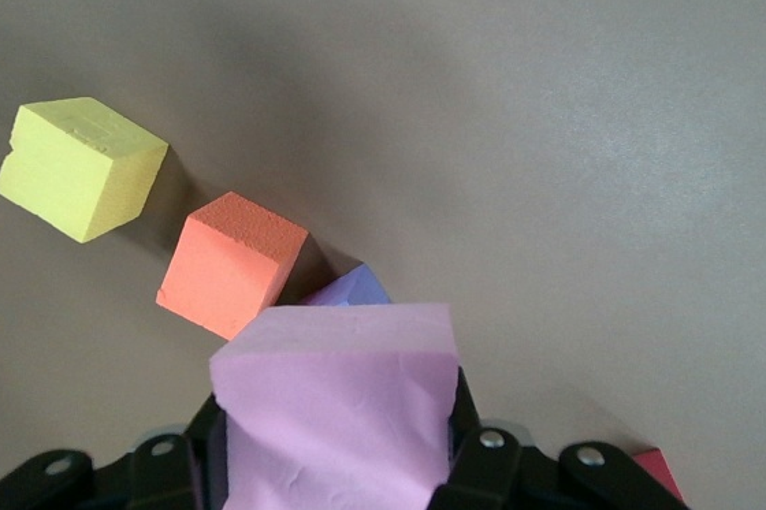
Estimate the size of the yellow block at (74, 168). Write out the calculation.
True size ≈ 7.9 cm
Edges: (44, 219), (110, 110)
Size in pixels = √((110 - 44)² + (219 - 110)²) = 127 px
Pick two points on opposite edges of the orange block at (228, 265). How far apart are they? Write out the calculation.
True size ≈ 8.0 cm
Edges: (199, 324), (258, 206)
Size in pixels = √((258 - 199)² + (324 - 206)²) = 132 px
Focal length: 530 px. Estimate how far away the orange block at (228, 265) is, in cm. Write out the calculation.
Depth = focal length × true size / size in pixels = 530 × 8.0 / 132 = 32.1 cm
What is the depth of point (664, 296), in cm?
32.2
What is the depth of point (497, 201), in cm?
32.4
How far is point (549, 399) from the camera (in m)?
0.351
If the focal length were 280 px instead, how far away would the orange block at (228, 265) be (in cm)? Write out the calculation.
Depth = focal length × true size / size in pixels = 280 × 8.0 / 132 = 17.0 cm
